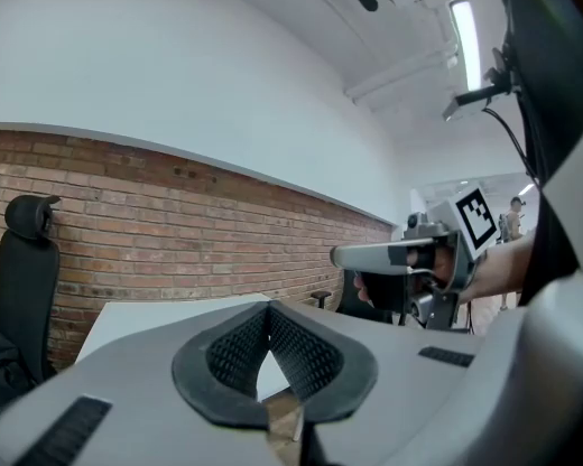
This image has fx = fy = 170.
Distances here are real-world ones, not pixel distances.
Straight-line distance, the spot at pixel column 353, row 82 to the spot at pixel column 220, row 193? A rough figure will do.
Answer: 214 cm
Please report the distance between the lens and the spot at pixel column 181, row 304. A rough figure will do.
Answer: 63 cm
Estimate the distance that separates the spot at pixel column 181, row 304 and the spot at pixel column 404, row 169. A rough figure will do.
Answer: 388 cm
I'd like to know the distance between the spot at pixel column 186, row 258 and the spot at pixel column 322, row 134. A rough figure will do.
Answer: 126 cm
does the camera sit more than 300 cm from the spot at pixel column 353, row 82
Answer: no
